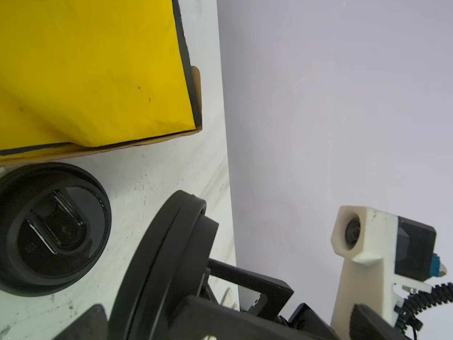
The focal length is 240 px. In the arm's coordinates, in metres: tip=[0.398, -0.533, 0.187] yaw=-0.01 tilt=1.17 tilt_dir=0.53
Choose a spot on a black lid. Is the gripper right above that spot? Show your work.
Black lid: at (162, 289)
Going straight down, the gripper lands at: (190, 311)
Gap right in the image ~ -0.005 m
Gap up in the image ~ 0.008 m
Image right, in the arm's axes = (cos(yaw), sin(yaw)) = (cos(-0.01), sin(-0.01)) = (1.000, -0.010)
Image up, in the arm's axes = (-sin(yaw), cos(yaw)) = (0.010, 1.000)
Move = gap right * image right + gap up * image up = -0.005 * (1.000, -0.010) + 0.008 * (0.010, 1.000) = (-0.005, 0.008) m
New position = tip + move = (0.398, -0.533) + (-0.005, 0.008) = (0.393, -0.525) m
Length of the move = sqrt((-0.005)**2 + 0.008**2) = 0.009 m
Lined up (within 0.02 m)? 0.009 < 0.02, so yes
